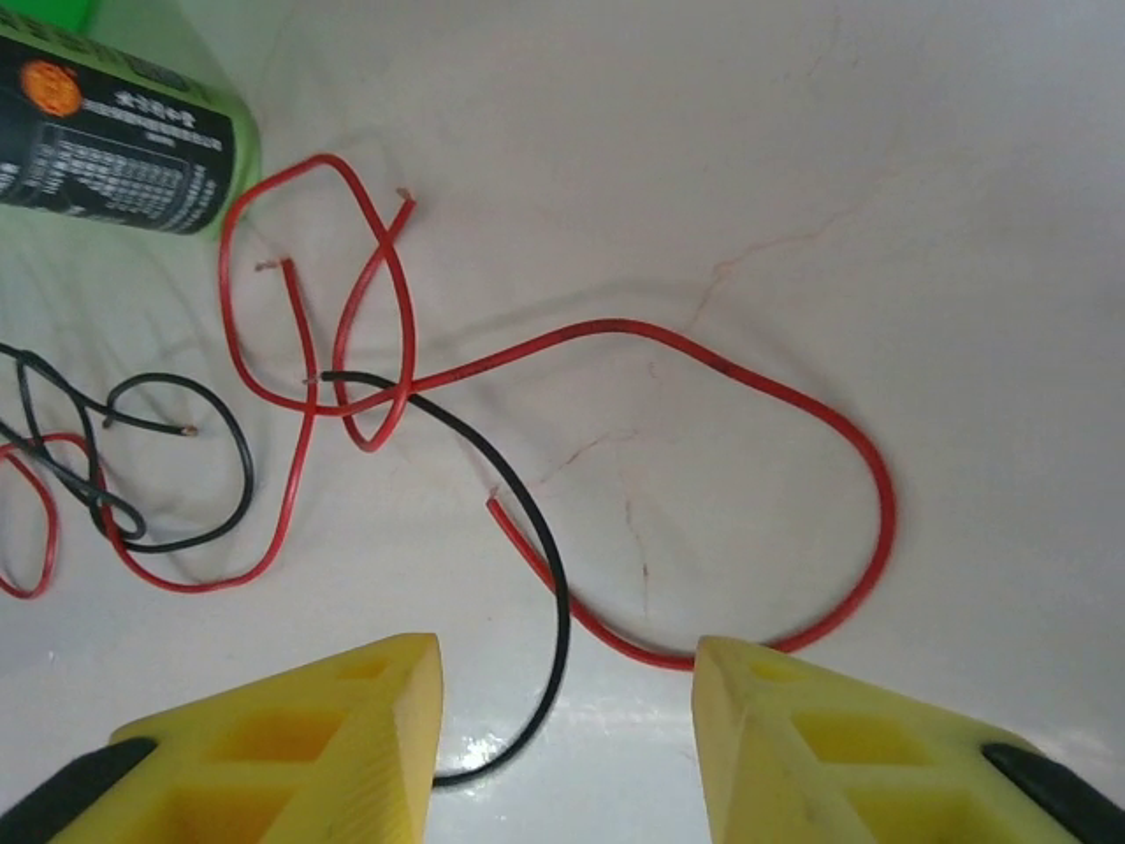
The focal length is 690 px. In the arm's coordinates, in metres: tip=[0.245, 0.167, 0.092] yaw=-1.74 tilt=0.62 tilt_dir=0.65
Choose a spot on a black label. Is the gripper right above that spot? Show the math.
Black label: pixel (102, 148)
Where the gripper would land: (721, 546)
Offset right in the picture ~ -0.156 m
Offset up in the picture ~ 0.101 m
Picture right, in the arm's axes = (cos(yaw), sin(yaw)) = (cos(-1.74), sin(-1.74)) = (-0.168, -0.986)
Picture up, in the arm's axes = (-sin(yaw), cos(yaw)) = (0.986, -0.168)
Move = offset right * picture right + offset up * picture up = -0.156 * (-0.168, -0.986) + 0.101 * (0.986, -0.168) = (0.126, 0.137) m
Target = tip + move = (0.245, 0.167) + (0.126, 0.137) = (0.371, 0.304) m
Distance to move = sqrt(0.126**2 + 0.137**2) = 0.186 m
Lined up (within 0.02 m)? 0.186 >= 0.02, so no
